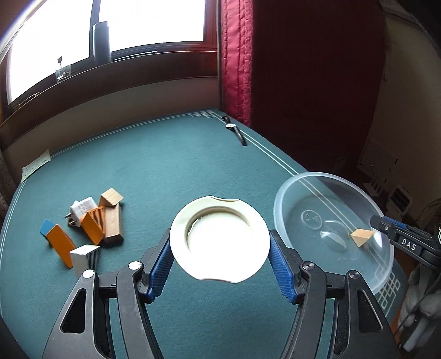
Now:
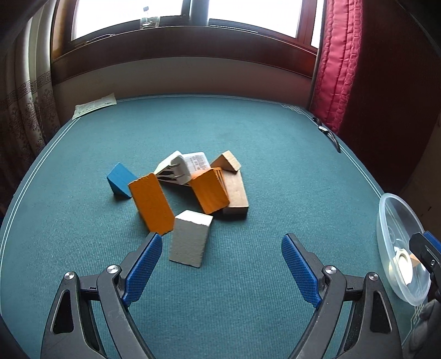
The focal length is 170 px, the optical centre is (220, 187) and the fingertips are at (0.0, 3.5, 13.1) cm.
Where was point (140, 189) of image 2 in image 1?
[53, 237]
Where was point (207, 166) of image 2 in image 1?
[94, 207]
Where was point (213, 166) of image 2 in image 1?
[99, 205]
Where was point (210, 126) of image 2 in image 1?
[112, 164]
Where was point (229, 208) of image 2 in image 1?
[106, 238]
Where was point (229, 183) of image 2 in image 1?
[108, 217]
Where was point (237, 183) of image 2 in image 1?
[114, 216]
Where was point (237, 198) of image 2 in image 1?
[112, 228]
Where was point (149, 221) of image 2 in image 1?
[63, 258]
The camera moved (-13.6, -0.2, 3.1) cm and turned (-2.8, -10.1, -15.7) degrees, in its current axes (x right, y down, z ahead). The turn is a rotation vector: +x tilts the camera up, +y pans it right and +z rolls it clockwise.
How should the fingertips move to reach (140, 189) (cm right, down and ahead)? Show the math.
In image 1: (53, 237)
Lens distortion: too large to triangulate
Depth by eye ≈ 14.7 cm
Right of the camera ≈ -7.5 cm
Down from the camera ≈ 0.2 cm
Offset = (right, down, depth) − fingertips = (-7.5, 0.2, 14.7) − (0.0, 3.5, 13.1) = (-7.5, -3.3, 1.6) cm
Would the fingertips close on that exact spot? no
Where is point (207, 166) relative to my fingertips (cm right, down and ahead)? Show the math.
In image 1: (94, 207)
Lens distortion: too large to triangulate
Depth by eye ≈ 20.5 cm
Right of the camera = (x − centre x) × depth ÷ focal length = (207 − 220) × 20.5 ÷ 170 = -1.6 cm
Down from the camera = (y − centre y) × depth ÷ focal length = (166 − 187) × 20.5 ÷ 170 = -2.5 cm
Offset = (right, down, depth) − fingertips = (-1.6, -2.5, 20.5) − (0.0, 3.5, 13.1) = (-1.6, -6.0, 7.4) cm
Would the fingertips close on that exact spot? no
